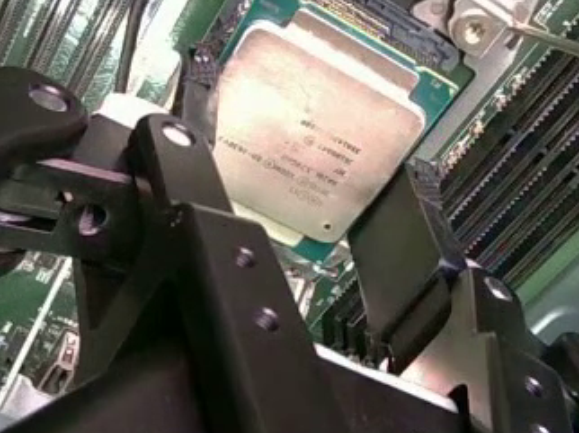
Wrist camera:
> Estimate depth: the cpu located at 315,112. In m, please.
0.146
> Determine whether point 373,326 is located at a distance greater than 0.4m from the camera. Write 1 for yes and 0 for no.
0
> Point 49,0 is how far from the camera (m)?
0.153
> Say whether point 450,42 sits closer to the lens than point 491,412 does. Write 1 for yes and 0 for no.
0
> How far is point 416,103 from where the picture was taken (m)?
0.153
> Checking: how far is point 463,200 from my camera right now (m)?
0.184
